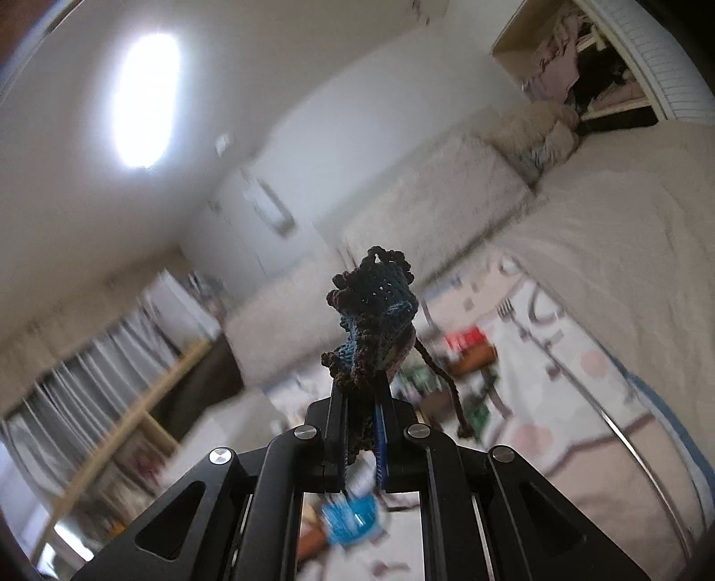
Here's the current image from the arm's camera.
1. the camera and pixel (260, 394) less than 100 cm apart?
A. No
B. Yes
B
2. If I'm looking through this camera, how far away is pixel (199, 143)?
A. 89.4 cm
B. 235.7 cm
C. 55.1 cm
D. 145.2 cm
A
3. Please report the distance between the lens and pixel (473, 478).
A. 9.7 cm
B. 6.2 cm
B
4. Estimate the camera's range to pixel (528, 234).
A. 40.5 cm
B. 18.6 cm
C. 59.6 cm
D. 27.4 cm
C
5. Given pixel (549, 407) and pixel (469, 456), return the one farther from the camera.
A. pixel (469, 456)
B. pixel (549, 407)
B
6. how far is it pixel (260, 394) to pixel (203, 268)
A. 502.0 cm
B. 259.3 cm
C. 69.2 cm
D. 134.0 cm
D
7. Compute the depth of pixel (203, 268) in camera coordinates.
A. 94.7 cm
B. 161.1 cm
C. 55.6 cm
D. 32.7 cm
B
